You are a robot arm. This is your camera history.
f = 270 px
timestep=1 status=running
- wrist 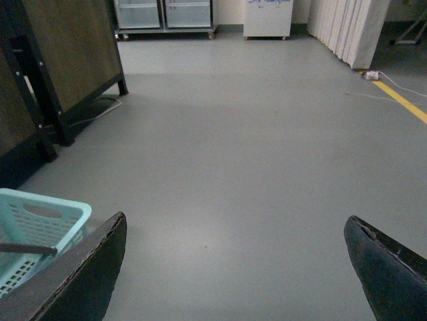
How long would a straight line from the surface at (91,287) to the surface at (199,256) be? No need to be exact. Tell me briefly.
I get 0.65 m.
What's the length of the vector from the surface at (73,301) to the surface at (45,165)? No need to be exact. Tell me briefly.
~1.17 m
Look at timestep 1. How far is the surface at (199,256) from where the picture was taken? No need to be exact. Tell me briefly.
I'd say 0.69 m.
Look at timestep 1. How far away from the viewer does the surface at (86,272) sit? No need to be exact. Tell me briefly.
0.07 m or so.
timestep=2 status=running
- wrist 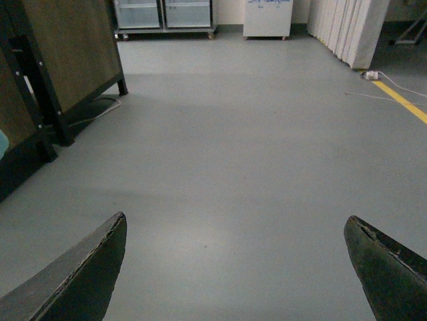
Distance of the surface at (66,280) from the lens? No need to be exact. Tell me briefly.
0.07 m.
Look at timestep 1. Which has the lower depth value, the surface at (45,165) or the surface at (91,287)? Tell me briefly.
That would be the surface at (91,287).
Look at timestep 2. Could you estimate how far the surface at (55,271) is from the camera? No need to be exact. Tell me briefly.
About 0.07 m from the camera.
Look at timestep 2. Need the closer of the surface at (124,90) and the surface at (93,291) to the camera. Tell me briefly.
Should be the surface at (93,291).
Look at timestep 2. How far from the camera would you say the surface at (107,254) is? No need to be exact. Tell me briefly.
Its depth is about 0.08 m.
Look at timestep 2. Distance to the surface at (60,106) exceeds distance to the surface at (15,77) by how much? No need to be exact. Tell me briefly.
Estimated 0.20 m.
